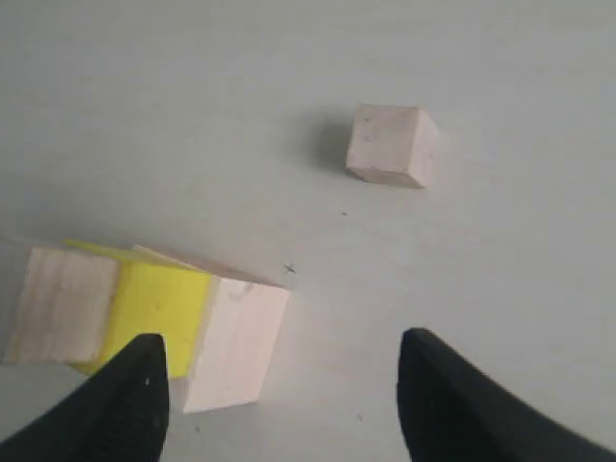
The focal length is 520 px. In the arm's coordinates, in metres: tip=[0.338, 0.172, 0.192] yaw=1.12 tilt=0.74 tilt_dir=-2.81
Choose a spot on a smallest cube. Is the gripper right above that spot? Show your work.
Smallest cube: at (393, 146)
Spot straight below the gripper: (473, 334)
Error right in the image ≈ -0.033 m
Error up in the image ≈ 0.105 m
Image right, in the arm's axes = (cos(yaw), sin(yaw)) = (cos(1.12), sin(1.12)) = (0.436, 0.900)
Image up, in the arm's axes = (-sin(yaw), cos(yaw)) = (-0.900, 0.436)
Move = error right × image right + error up × image up = -0.033 × (0.436, 0.900) + 0.105 × (-0.900, 0.436) = (-0.109, 0.016) m
Goal = tip + move = (0.338, 0.172) + (-0.109, 0.016) = (0.229, 0.188) m
Length of the move = √((-0.109)² + 0.016²) = 0.110 m
Lined up (within 0.02 m)? 0.110 ≥ 0.02, so no
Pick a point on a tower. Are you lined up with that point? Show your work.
Tower: at (120, 309)
Spot straight below the gripper: (473, 334)
Error right in the image ≈ -0.139 m
Error up in the image ≈ 0.011 m
Image right, in the arm's axes = (cos(yaw), sin(yaw)) = (cos(1.12), sin(1.12)) = (0.436, 0.900)
Image up, in the arm's axes = (-sin(yaw), cos(yaw)) = (-0.900, 0.436)
Move = error right × image right + error up × image up = -0.139 × (0.436, 0.900) + 0.011 × (-0.900, 0.436) = (-0.071, -0.120) m
Goal = tip + move = (0.338, 0.172) + (-0.071, -0.120) = (0.267, 0.052) m
Length of the move = √((-0.071)² + (-0.120)²) = 0.139 m
Lined up (within 0.02 m)? 0.139 ≥ 0.02, so no
